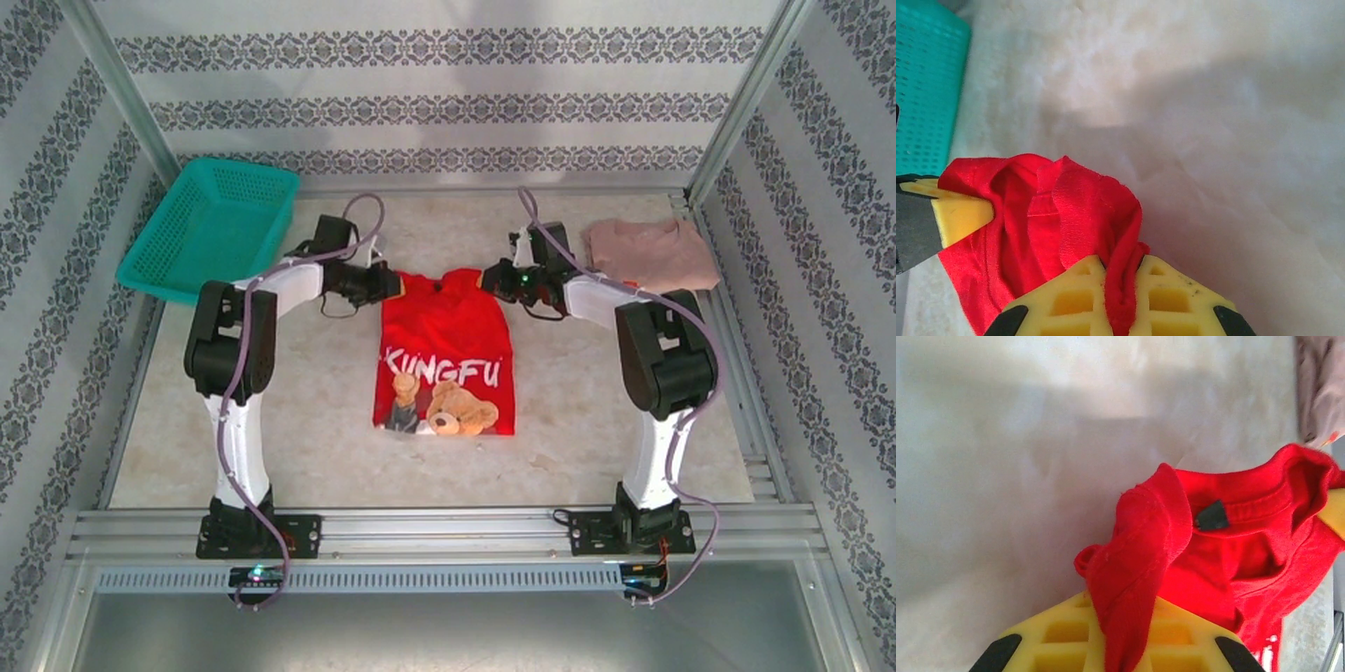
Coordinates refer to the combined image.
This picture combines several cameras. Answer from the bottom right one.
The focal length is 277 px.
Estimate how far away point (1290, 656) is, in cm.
38.5
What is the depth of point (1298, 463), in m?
0.15
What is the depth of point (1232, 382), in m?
0.24
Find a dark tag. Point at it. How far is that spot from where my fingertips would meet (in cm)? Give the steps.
Where the fingertips would meet: pixel (1118, 607), depth ≈ 9.4 cm
Dark tag: pixel (1212, 516), depth ≈ 12.3 cm
Forward = object depth − fingertip depth = 12.3 − 9.4 = 2.9 cm
Right of the fingertips ≈ 4.2 cm
Down from the fingertips ≈ -2.9 cm
Total distance = √(forward² + right² + down²) = √(2.9² + 4.2² + (-2.9)²) = 5.9 cm
